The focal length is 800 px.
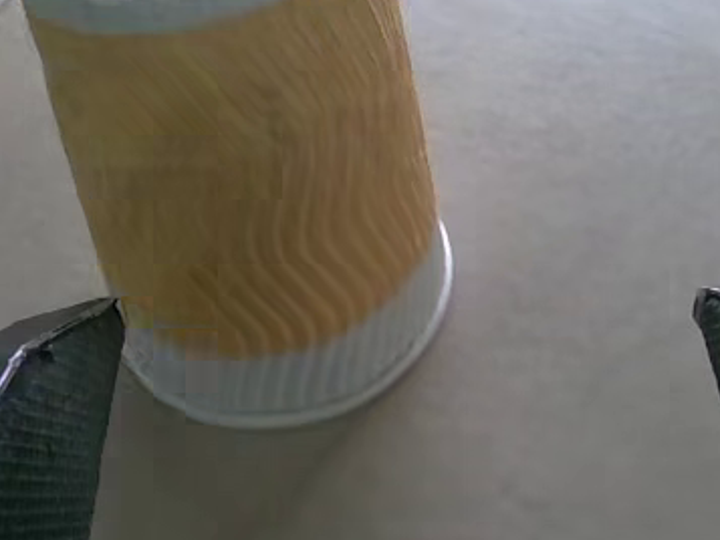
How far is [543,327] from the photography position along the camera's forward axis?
158 millimetres

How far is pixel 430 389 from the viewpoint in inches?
5.98

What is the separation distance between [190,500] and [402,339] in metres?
0.048

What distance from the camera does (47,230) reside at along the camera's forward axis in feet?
0.621

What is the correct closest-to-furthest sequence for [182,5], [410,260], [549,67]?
[182,5] → [410,260] → [549,67]

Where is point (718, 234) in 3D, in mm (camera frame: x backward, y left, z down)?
(-167, -74, -7)

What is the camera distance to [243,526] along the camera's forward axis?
0.137 meters

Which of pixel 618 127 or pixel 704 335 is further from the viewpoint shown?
pixel 618 127

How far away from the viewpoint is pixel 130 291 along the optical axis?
0.449ft

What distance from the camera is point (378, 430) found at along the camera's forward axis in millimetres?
148

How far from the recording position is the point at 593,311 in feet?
0.521

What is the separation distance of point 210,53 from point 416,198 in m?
0.050

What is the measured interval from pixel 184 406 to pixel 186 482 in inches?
0.60

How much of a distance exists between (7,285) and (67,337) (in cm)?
10.9

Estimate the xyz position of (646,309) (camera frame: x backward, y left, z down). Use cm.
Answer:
(-15.8, -5.6, 0.8)

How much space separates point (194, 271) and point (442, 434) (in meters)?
0.054

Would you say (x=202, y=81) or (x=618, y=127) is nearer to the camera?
(x=202, y=81)

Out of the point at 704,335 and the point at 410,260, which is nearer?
the point at 704,335

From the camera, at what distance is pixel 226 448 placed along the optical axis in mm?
148

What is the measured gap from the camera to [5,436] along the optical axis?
0.069 m

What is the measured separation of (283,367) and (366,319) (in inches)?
0.66

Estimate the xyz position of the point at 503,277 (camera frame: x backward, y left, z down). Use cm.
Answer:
(-16.7, -3.0, 0.1)

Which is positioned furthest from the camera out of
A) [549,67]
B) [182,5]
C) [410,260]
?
[549,67]
